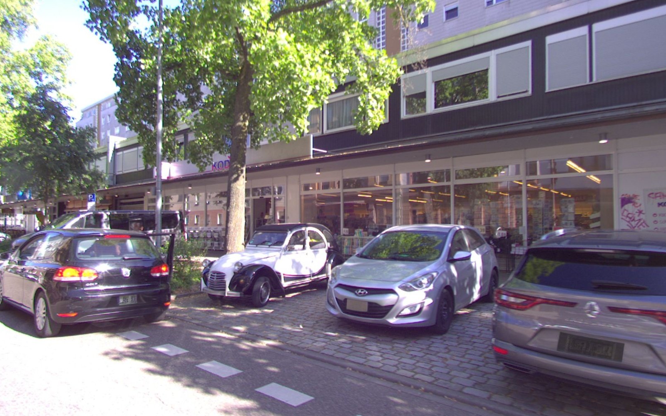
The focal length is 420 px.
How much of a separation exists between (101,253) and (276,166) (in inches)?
391

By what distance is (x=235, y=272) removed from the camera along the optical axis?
7.37 m

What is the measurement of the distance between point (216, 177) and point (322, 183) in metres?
4.87

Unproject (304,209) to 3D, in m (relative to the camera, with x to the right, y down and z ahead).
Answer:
(-1.28, 0.05, 18.21)

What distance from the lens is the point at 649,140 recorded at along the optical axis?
423 inches

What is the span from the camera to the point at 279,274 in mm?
7952

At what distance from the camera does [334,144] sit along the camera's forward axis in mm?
16872

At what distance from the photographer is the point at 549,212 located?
12.2 meters

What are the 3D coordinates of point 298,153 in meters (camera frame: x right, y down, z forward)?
(-1.27, -1.95, 15.24)

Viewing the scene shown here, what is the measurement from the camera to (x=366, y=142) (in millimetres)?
15837

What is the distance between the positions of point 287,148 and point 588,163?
9505 millimetres

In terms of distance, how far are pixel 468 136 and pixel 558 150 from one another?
2.69 metres

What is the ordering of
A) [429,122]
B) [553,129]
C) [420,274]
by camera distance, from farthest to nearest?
[429,122]
[553,129]
[420,274]

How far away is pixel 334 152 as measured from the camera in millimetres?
16846

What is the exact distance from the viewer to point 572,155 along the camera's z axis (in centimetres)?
1174

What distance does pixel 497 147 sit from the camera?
12037mm

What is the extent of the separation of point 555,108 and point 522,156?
1.48 metres

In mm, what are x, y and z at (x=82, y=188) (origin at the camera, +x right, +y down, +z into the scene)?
(-13385, -1026, 21345)

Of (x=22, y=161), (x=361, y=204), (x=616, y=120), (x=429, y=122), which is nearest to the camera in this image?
(x=616, y=120)

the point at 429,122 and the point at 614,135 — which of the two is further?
the point at 429,122

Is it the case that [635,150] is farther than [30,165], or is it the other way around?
[30,165]

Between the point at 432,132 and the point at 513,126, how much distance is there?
8.22ft

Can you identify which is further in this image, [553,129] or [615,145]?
[615,145]
